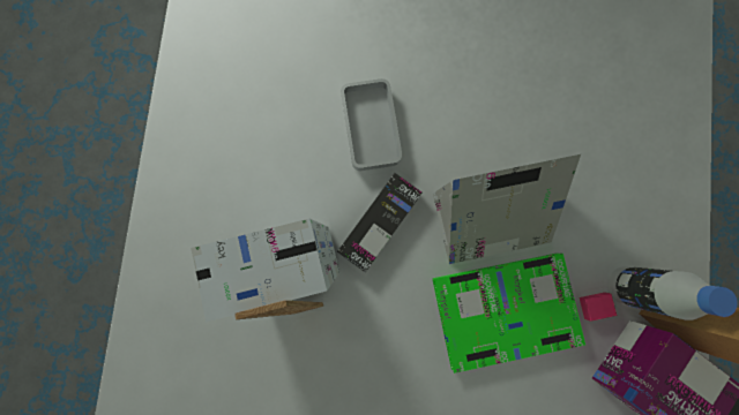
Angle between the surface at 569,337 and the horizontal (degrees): 0 degrees
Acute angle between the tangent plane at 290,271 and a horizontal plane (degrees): 0 degrees
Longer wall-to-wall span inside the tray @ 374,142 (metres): 0.112 metres
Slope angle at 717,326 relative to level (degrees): 89 degrees
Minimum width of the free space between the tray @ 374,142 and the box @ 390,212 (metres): 0.013 metres
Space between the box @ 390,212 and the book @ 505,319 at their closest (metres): 0.081 metres
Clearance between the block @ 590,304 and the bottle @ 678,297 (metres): 0.007 metres
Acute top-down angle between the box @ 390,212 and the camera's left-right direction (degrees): 54 degrees
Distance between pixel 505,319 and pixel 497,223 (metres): 0.134 metres
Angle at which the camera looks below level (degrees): 84 degrees
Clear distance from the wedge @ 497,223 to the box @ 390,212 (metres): 0.018 metres
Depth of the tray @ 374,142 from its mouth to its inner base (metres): 0.017 metres
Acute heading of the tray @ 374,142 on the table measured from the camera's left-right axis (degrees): 81 degrees
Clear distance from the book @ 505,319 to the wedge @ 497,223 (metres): 0.014 metres
